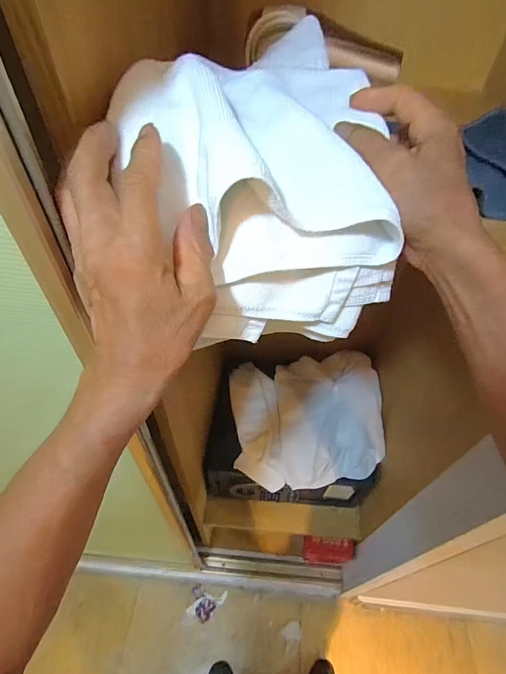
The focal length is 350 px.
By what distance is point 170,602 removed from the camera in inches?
41.66

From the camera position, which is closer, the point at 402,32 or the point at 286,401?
the point at 402,32

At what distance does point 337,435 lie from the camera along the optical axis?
809 millimetres

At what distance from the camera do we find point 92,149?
20.7 cm

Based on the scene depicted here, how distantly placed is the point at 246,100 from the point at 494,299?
214 millimetres

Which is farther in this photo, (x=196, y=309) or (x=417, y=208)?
(x=417, y=208)

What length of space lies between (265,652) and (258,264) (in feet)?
4.079

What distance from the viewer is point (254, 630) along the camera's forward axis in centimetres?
100.5

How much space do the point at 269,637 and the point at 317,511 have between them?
0.445 meters

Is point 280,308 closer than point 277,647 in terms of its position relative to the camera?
Yes

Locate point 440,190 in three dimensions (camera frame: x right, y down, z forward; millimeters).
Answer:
(119, -92, 225)

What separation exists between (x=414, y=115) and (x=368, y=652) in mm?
1369

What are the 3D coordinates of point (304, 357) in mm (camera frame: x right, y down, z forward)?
(155, 67, 1032)

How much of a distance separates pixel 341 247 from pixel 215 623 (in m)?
1.251

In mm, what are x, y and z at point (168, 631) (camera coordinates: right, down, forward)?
(-265, 919, 1010)

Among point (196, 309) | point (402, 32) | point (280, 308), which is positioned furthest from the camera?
point (402, 32)

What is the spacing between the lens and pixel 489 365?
234 millimetres

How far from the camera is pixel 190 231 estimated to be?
0.216 metres

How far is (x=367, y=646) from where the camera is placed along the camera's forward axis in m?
0.993

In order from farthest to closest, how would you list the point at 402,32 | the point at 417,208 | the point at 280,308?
1. the point at 402,32
2. the point at 280,308
3. the point at 417,208

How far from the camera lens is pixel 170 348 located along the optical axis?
20.2 centimetres

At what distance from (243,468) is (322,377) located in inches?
13.43

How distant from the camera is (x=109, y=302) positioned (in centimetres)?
19.5
